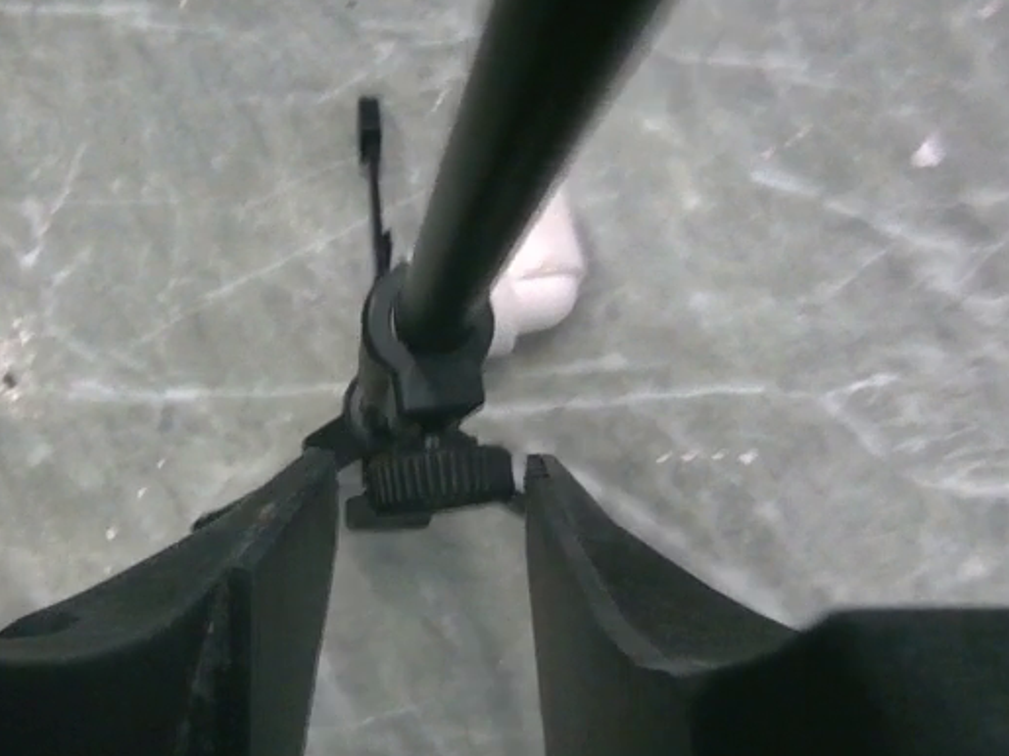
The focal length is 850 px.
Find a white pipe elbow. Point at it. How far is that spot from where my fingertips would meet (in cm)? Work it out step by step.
Where the fingertips would meet: pixel (427, 473), depth ≈ 14.9 cm
White pipe elbow: pixel (533, 292), depth ≈ 25.9 cm
Ahead = object depth − fingertip depth = 25.9 − 14.9 = 11.0 cm
Right of the fingertips ≈ 2.8 cm
Down from the fingertips ≈ -4.1 cm
Total distance = √(ahead² + right² + down²) = √(11.0² + 2.8² + (-4.1)²) = 12.1 cm
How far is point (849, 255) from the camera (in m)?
0.305
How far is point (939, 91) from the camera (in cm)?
32.0
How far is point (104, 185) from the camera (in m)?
0.284
